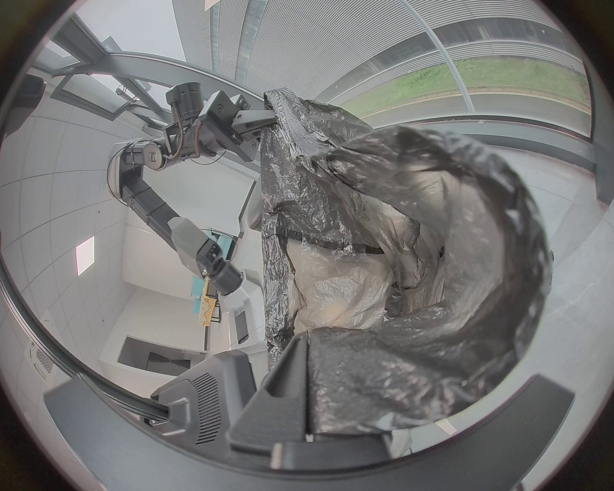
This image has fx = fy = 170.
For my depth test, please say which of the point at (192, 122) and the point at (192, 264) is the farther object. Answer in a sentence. I'd go with the point at (192, 264).
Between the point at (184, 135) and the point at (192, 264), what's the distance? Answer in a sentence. My estimate is 11.9 in.
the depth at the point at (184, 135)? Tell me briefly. Around 7.7 in.
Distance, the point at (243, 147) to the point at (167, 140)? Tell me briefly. Roughly 5.9 in.
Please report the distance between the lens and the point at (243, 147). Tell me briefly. Somewhere near 8.3 in.
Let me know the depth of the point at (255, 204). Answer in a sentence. The camera is 20.0 in from the point at (255, 204).
